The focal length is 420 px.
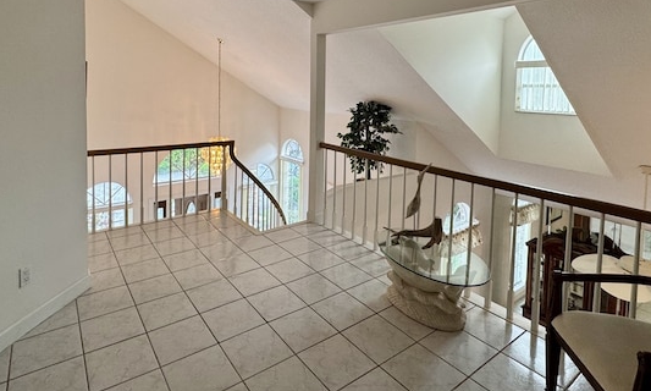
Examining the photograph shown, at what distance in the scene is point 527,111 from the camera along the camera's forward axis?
552 cm

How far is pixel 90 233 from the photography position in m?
4.52

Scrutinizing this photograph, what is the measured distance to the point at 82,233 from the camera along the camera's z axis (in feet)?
10.4

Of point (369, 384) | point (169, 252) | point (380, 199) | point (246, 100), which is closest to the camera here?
point (369, 384)

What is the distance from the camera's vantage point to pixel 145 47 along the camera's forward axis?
8427 mm

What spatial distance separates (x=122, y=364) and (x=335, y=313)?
1292 millimetres

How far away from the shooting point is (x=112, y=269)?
3.62 m

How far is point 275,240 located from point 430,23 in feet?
9.92

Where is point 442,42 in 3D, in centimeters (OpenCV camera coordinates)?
(142, -185, 501)

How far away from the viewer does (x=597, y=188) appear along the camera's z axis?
5.18 meters

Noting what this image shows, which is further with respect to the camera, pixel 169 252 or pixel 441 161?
pixel 441 161

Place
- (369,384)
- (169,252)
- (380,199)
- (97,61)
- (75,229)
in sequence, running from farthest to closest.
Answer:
(97,61) > (380,199) > (169,252) > (75,229) > (369,384)

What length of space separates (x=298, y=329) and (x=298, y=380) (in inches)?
19.4

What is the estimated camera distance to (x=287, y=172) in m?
10.9

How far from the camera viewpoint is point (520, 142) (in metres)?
5.64

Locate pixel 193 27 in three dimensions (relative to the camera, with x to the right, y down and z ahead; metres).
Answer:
(-2.33, -2.99, 7.62)

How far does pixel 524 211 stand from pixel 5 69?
7616mm

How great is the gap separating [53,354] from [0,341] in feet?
0.99

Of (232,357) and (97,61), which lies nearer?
(232,357)

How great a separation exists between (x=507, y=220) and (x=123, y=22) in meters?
8.03

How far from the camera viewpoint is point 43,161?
2.70 metres

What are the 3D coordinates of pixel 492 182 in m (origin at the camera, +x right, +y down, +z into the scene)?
(1.15, -0.09, 2.84)

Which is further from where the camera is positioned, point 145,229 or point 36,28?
point 145,229
